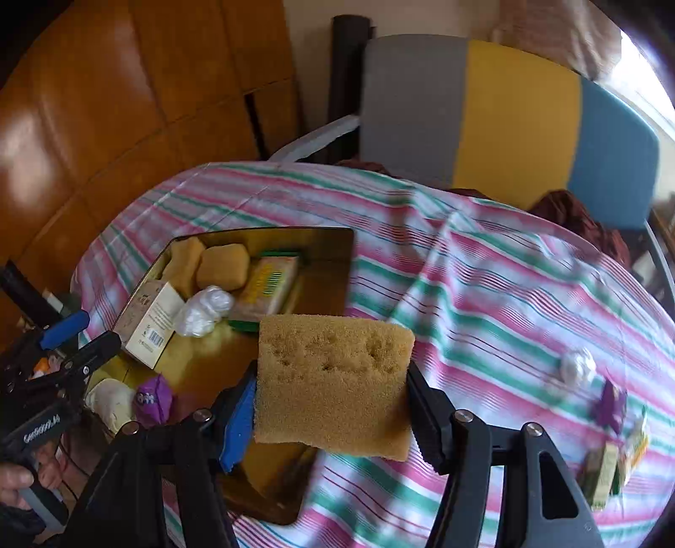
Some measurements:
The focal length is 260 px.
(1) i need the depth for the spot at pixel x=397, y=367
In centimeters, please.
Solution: Looks like 10.4 centimeters.
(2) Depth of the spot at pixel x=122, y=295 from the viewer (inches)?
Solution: Close to 13.6 inches.
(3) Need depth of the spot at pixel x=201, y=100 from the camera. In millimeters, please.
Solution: Looks like 692 millimeters.
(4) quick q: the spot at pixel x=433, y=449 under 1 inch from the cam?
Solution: No.
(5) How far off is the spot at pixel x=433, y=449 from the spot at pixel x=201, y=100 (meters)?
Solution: Straight line: 1.142 meters.
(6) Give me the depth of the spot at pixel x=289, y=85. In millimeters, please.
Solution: Roughly 986 millimeters.
